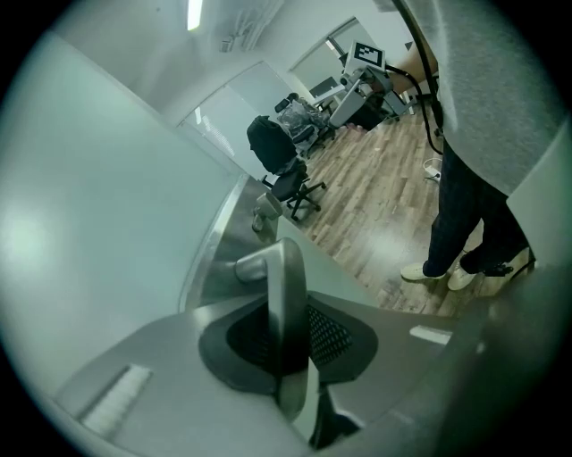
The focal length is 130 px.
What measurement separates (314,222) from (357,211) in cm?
48.1

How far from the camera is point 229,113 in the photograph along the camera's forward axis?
205.6 cm

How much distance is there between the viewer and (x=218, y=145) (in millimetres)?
2130

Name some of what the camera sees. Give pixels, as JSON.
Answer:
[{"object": "door handle", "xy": [282, 263]}]

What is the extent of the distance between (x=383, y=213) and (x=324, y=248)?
59.7cm

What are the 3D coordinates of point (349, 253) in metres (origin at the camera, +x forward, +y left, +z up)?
(1.015, -0.506, -0.229)

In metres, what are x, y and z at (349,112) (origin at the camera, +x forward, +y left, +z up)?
(0.189, -0.114, 0.207)

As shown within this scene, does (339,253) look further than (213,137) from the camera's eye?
No

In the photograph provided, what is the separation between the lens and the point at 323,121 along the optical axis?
6.851 ft

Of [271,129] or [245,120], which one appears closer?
[271,129]

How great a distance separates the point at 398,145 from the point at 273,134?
1439 millimetres

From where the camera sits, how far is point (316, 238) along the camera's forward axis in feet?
4.377

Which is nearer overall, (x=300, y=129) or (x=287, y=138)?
(x=287, y=138)

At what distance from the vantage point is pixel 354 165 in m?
1.503

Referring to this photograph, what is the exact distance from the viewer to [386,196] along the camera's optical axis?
3.345 ft

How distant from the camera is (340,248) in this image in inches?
43.28

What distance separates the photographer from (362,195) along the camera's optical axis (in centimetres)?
121.0

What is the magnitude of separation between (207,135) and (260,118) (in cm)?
150.3
